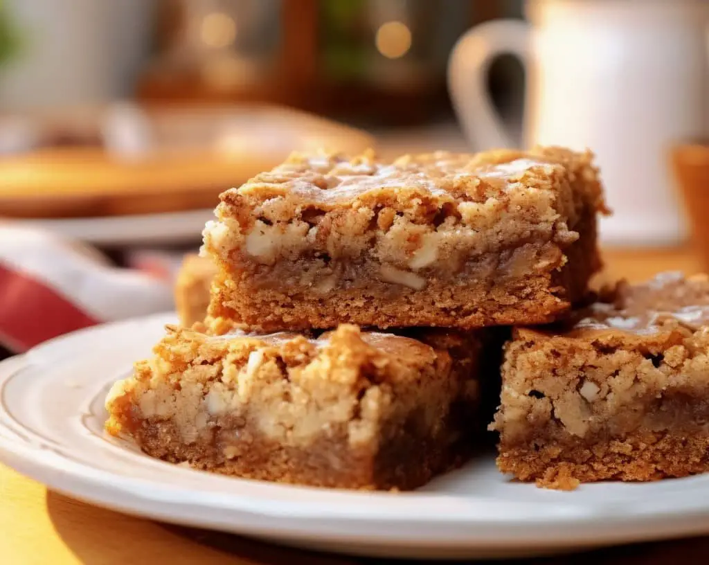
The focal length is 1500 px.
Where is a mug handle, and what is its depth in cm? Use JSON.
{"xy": [475, 77], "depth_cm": 70.1}
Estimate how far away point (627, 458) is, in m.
0.415
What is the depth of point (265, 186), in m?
0.435
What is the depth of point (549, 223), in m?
0.431
